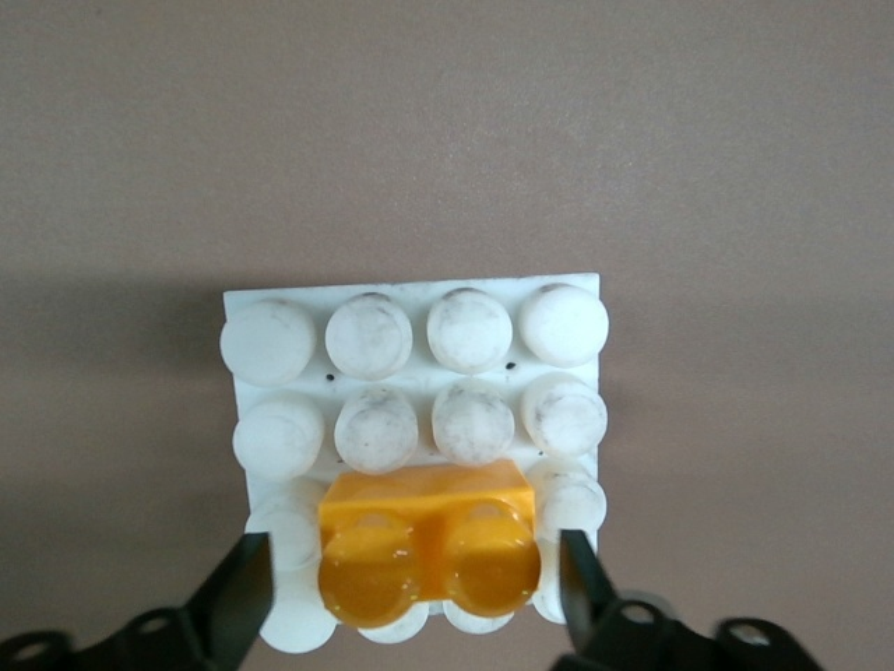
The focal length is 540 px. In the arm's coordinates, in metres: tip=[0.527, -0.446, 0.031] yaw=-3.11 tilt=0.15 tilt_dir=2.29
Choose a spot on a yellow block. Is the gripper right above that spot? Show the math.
Yellow block: pixel (426, 540)
Spot straight below the gripper: (417, 546)
Error right in the image ≈ 0.002 m
Error up in the image ≈ 0.008 m
Image right, in the arm's axes = (cos(yaw), sin(yaw)) = (cos(-3.11), sin(-3.11)) = (-1.000, -0.032)
Image up, in the arm's axes = (-sin(yaw), cos(yaw)) = (0.032, -1.000)
Move = error right × image right + error up × image up = 0.002 × (-1.000, -0.032) + 0.008 × (0.032, -1.000) = (-0.002, -0.008) m
Target = tip + move = (0.527, -0.446) + (-0.002, -0.008) = (0.525, -0.454) m
Distance to move = √((-0.002)² + (-0.008)²) = 0.008 m
Lined up (within 0.02 m)? 0.008 < 0.02, so yes
